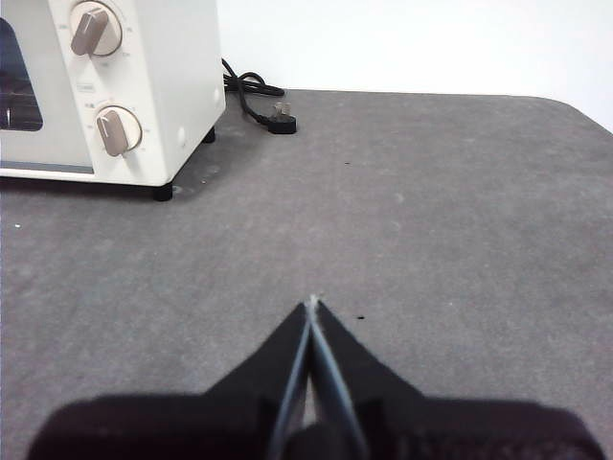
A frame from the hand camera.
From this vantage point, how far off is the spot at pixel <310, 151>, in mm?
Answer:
513
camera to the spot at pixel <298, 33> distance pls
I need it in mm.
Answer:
671
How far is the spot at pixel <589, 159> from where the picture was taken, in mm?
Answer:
516
